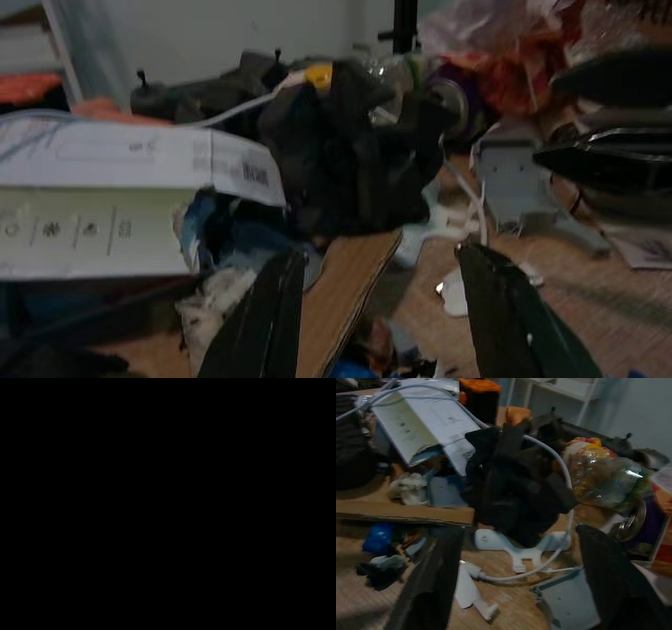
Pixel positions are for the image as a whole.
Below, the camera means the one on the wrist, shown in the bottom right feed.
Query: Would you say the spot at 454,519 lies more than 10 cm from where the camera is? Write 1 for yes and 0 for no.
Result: 1
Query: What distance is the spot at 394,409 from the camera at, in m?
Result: About 0.277 m from the camera.
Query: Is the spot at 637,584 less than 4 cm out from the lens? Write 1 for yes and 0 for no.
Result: 0
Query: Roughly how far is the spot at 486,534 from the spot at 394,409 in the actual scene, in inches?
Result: Looks like 8.0 in.
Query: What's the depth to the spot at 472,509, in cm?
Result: Maybe 23.9 cm.
